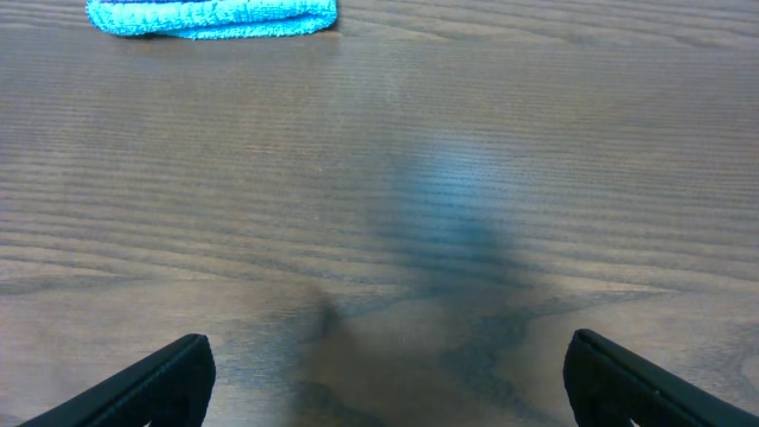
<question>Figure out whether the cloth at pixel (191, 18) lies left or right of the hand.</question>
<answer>left</answer>
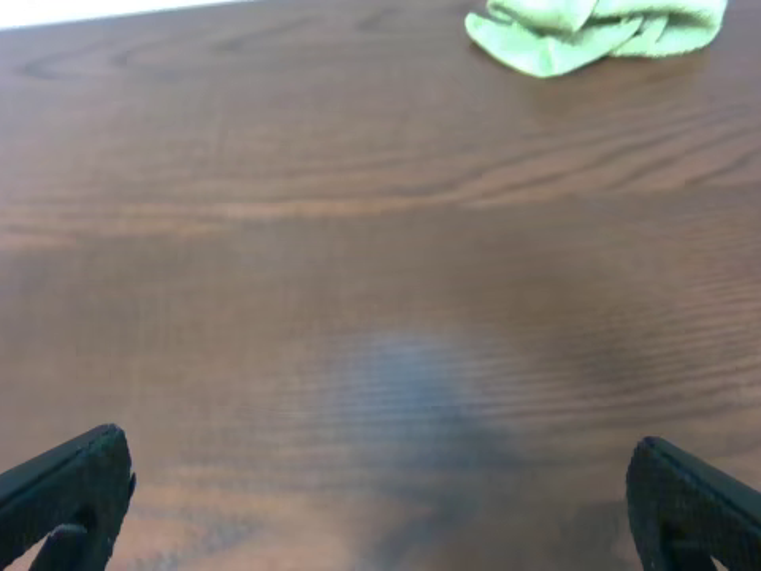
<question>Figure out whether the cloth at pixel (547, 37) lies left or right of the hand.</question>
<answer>right</answer>
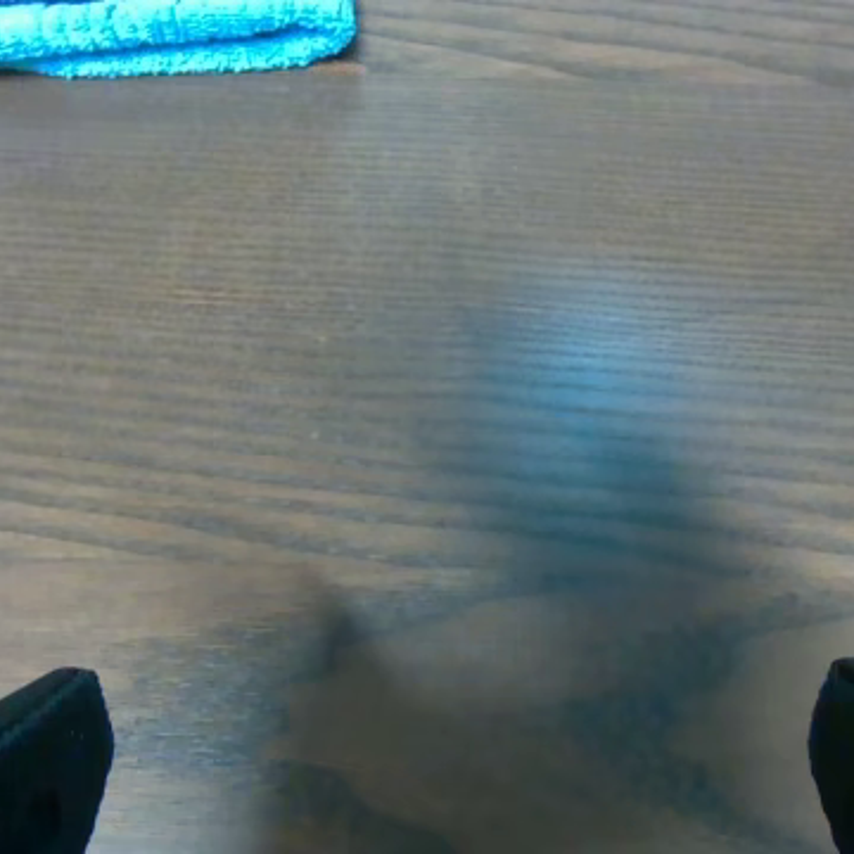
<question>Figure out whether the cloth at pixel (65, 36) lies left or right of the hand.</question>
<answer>left</answer>
